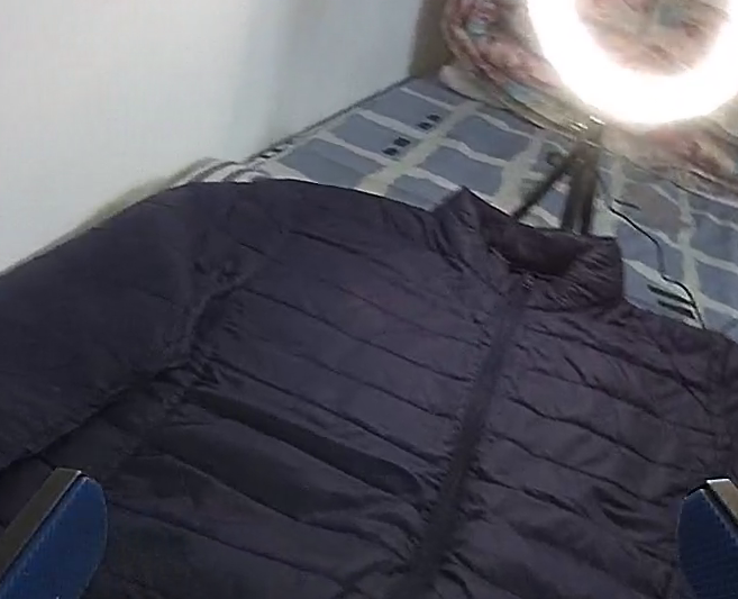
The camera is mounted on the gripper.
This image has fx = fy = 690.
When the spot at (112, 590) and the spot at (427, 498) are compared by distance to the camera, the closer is the spot at (112, 590).
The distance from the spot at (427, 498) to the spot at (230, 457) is 0.135 meters.
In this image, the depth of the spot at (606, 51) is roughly 0.696 meters.
